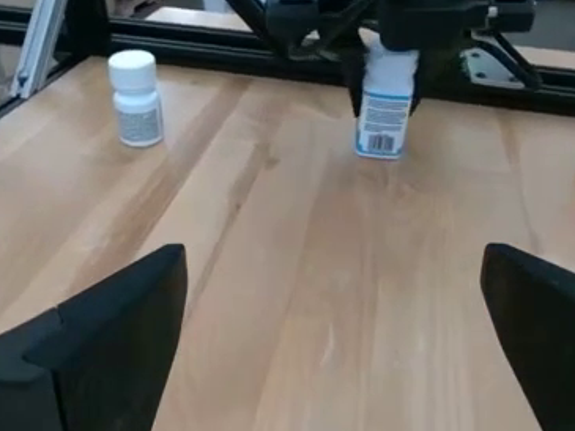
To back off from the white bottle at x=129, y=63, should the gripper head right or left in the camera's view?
right
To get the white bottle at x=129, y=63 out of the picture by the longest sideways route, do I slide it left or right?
right
